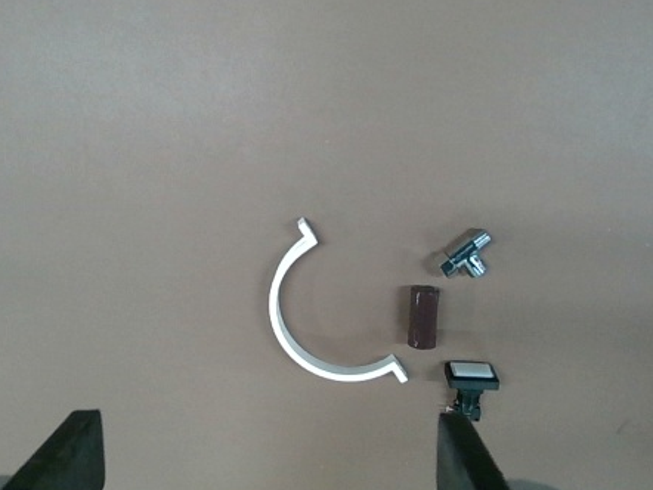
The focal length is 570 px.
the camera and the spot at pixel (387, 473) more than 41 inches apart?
No

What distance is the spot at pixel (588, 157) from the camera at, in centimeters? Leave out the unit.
58.0

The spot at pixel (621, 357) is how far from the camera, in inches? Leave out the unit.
24.3

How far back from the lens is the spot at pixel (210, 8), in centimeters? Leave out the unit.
55.7

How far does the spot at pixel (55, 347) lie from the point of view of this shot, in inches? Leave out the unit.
24.6

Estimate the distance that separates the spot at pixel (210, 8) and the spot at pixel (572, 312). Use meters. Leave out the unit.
0.485

